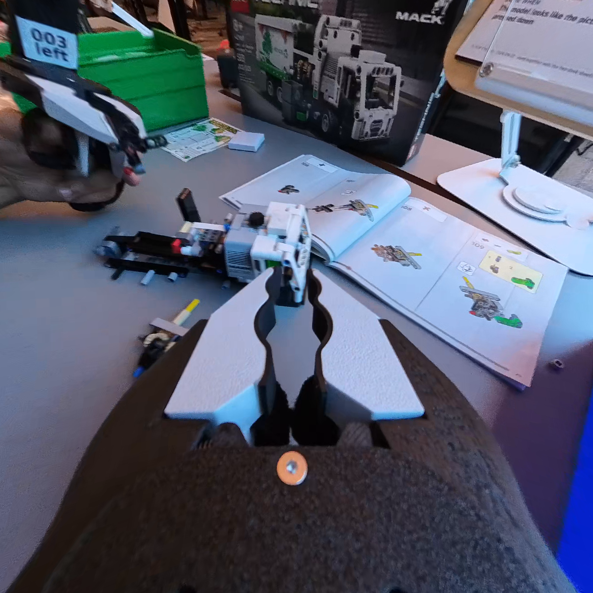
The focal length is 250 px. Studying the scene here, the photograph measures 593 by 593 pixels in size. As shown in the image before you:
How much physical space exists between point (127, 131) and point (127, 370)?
18.0cm

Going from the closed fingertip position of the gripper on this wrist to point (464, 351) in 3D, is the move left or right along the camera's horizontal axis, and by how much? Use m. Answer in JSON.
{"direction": "right", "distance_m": 0.142}

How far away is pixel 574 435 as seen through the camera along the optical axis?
17.6 cm

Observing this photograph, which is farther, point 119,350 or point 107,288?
point 107,288

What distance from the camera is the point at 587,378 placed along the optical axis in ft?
0.656

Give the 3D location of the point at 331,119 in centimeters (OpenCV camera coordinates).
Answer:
(5.9, -29.6, 41.8)

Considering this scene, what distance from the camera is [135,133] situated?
0.184 m

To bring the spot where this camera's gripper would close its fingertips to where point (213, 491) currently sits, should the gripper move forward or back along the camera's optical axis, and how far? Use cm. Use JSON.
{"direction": "back", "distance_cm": 10.6}

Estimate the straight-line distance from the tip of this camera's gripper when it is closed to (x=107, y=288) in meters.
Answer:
0.207

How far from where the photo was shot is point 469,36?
266mm

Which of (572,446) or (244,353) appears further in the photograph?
(572,446)

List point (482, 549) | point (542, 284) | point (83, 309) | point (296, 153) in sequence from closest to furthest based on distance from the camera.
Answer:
point (482, 549)
point (83, 309)
point (542, 284)
point (296, 153)

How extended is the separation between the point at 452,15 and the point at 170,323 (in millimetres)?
434

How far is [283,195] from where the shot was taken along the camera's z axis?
1.117ft

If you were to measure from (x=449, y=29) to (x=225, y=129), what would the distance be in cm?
36.1

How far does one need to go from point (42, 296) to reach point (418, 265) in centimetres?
37.6

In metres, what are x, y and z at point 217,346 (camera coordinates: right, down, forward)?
(-0.026, 0.017, 0.083)

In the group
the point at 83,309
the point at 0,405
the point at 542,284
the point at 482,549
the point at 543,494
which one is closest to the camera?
the point at 482,549

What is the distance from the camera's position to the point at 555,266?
0.270 m

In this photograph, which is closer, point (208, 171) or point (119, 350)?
point (119, 350)

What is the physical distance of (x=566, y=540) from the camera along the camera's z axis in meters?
0.140

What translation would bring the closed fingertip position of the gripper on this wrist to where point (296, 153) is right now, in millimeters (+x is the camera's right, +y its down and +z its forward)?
(1, -225, 267)

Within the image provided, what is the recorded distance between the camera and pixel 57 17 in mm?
217

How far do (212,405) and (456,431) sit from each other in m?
0.060

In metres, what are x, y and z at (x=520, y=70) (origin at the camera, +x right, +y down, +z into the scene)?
(0.207, -0.208, 0.229)

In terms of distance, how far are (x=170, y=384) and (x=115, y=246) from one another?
0.246m

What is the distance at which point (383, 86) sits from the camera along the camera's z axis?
34.7 centimetres
